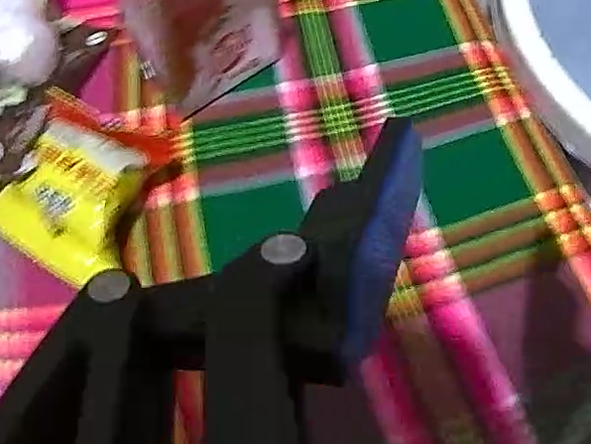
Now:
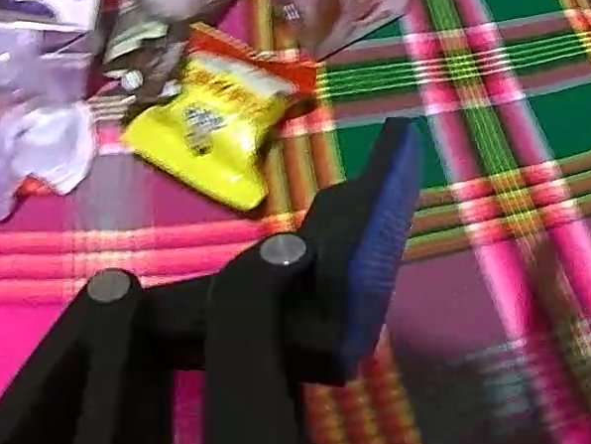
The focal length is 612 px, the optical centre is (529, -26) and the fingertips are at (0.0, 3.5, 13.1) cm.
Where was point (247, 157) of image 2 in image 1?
[98, 239]
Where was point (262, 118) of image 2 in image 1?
[111, 196]
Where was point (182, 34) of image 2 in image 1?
[43, 98]
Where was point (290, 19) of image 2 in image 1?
[148, 76]
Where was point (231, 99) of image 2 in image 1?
[79, 177]
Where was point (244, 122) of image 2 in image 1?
[92, 202]
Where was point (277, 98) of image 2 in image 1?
[125, 174]
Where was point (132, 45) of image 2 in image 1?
out of view
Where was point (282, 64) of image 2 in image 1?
[132, 133]
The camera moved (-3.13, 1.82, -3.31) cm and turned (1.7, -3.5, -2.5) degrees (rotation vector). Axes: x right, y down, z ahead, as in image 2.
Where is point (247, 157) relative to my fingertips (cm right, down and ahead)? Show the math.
Same point in image 1: (98, 239)
Lens distortion: too large to triangulate
Depth by eye ≈ 16.8 cm
Right of the camera ≈ -8.7 cm
Down from the camera ≈ 5.6 cm
Offset = (right, down, depth) − fingertips = (-8.7, 5.6, 16.8) − (0.0, 3.5, 13.1) = (-8.7, 2.1, 3.7) cm
Between the fingers? no
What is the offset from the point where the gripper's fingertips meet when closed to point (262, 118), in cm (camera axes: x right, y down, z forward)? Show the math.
Same point in image 1: (111, 196)
Lens distortion: too large to triangulate
Depth by eye ≈ 17.7 cm
Right of the camera ≈ -8.5 cm
Down from the camera ≈ 4.6 cm
Offset = (right, down, depth) − fingertips = (-8.5, 4.6, 17.7) − (0.0, 3.5, 13.1) = (-8.5, 1.1, 4.6) cm
Between the fingers? no
